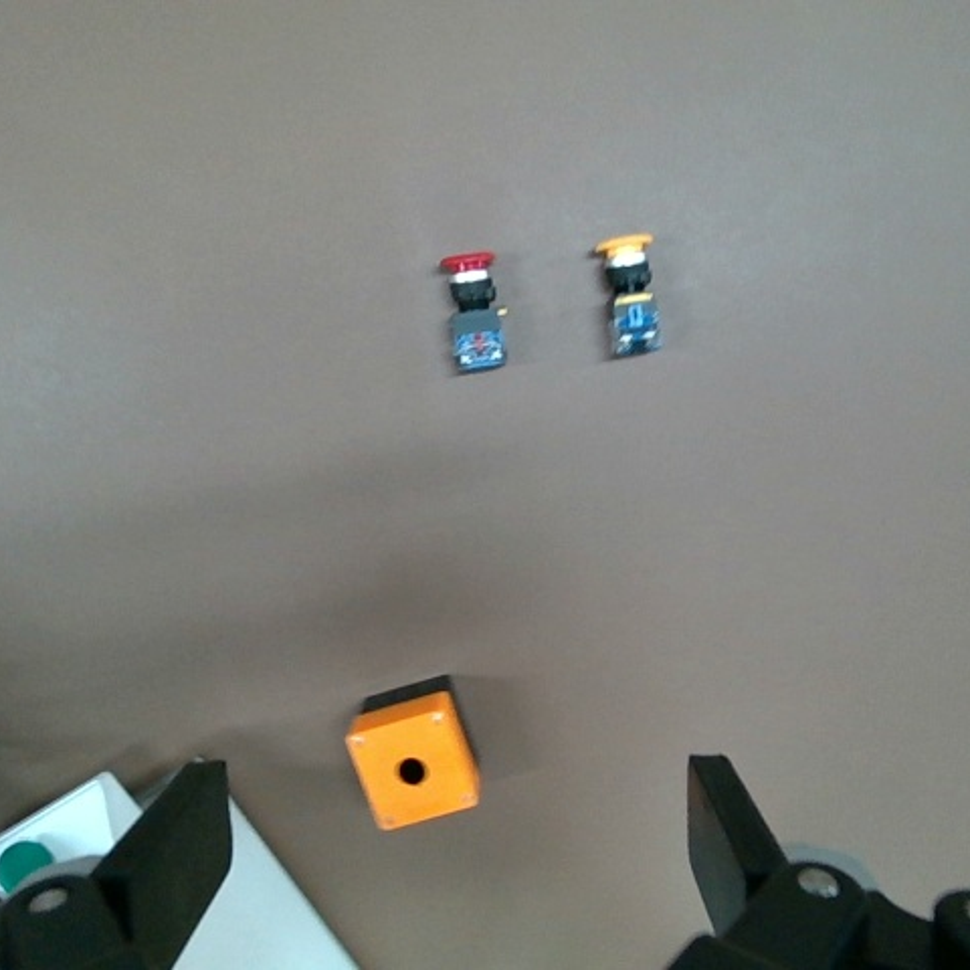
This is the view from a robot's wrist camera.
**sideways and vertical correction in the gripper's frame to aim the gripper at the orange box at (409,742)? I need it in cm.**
5.8cm left and 16.6cm down.

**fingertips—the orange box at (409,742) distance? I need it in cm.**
41.4cm.

